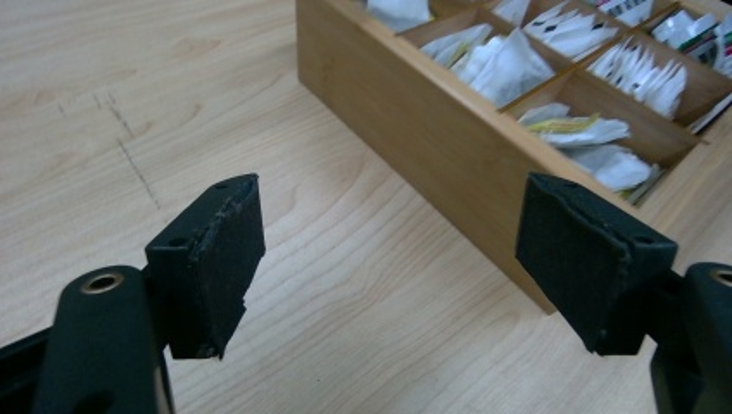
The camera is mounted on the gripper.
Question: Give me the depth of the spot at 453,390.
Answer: 16.9 centimetres

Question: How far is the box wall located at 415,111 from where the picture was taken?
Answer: 19.6 centimetres

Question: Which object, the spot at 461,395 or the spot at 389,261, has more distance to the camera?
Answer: the spot at 389,261

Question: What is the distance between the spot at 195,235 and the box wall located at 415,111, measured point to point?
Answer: 14.9 centimetres

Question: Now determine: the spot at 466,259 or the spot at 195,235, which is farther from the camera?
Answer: the spot at 466,259

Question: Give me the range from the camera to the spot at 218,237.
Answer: 7.5 centimetres

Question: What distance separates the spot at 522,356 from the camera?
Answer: 18.2 centimetres

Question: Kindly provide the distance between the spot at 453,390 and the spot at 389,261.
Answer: 6.9 centimetres

